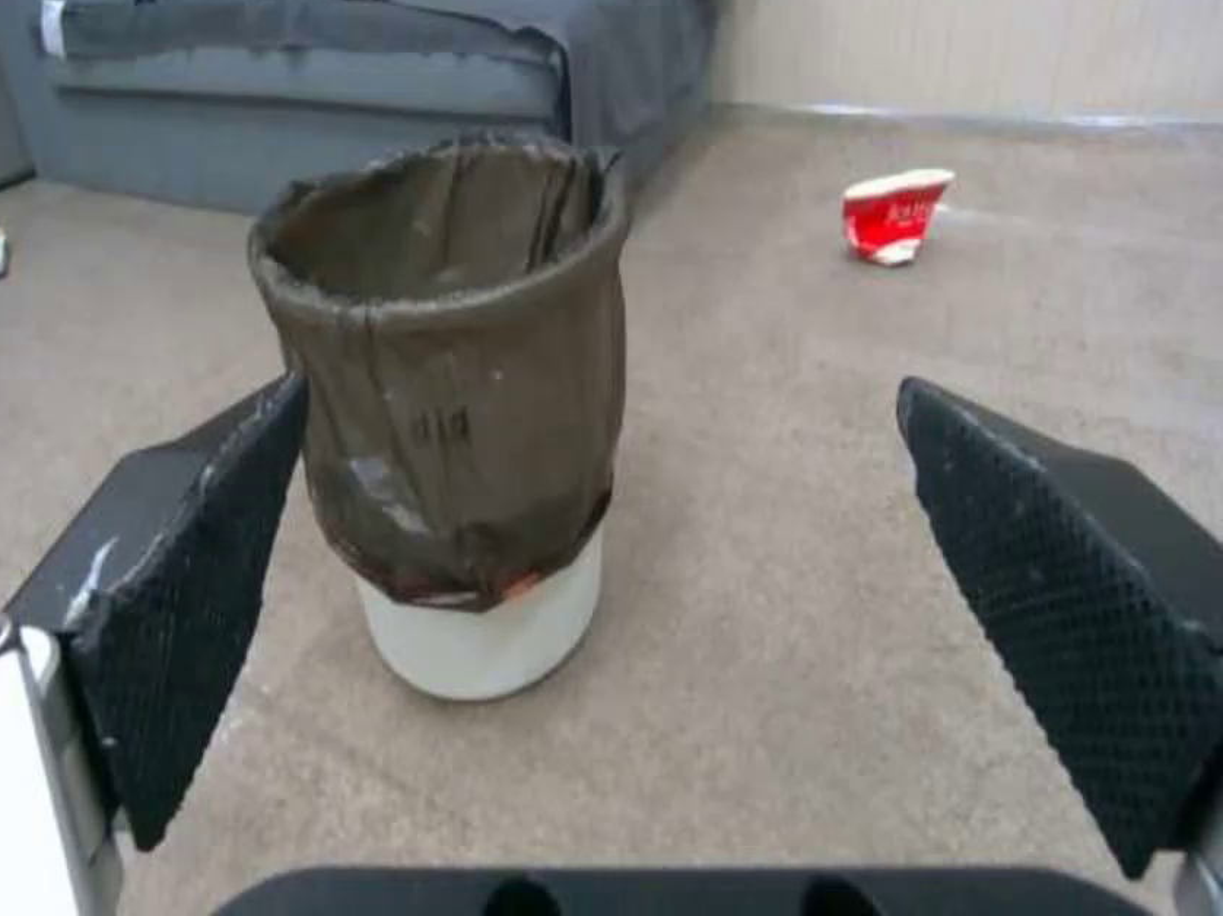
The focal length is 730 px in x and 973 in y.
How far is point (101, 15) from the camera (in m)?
1.322
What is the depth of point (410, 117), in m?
1.081
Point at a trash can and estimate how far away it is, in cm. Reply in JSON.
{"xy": [403, 352], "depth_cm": 39.5}
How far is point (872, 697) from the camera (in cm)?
49.8
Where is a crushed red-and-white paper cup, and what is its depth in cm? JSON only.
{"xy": [889, 210], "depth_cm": 96.3}
